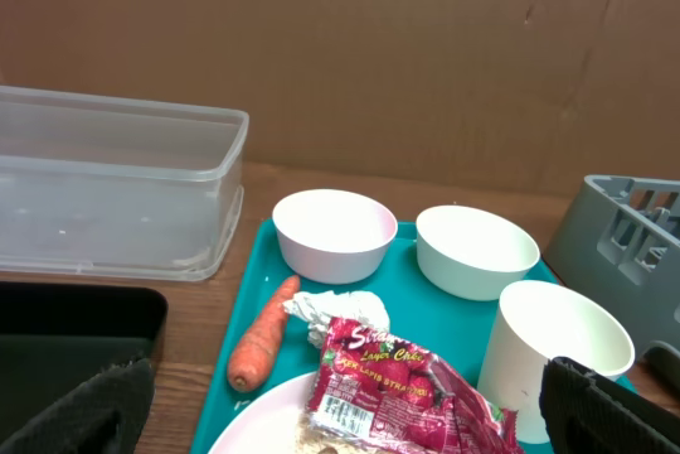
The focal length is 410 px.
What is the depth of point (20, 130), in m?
0.448
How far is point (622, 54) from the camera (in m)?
0.538
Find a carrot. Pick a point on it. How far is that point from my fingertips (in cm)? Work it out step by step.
Where the fingertips would meet: at (344, 373), depth: about 9.5 cm
Carrot: at (251, 365), depth: about 25.7 cm
Forward = object depth - fingertip depth = 25.7 - 9.5 = 16.2 cm
Right of the fingertips: about -6.1 cm
Down from the fingertips: about 5.2 cm
Total distance = sqrt(forward^2 + right^2 + down^2) = sqrt(16.2^2 + (-6.1)^2 + 5.2^2) = 18.1 cm
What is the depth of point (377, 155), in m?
0.606
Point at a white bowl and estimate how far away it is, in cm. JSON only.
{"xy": [338, 227], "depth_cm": 43.2}
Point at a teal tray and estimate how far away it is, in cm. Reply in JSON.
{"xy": [441, 320], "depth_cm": 35.7}
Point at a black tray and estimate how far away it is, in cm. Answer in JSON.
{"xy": [35, 334], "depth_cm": 28.7}
